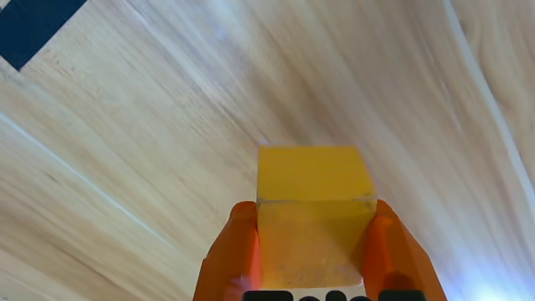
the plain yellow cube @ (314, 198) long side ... 6 cm
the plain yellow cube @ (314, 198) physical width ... 4 cm
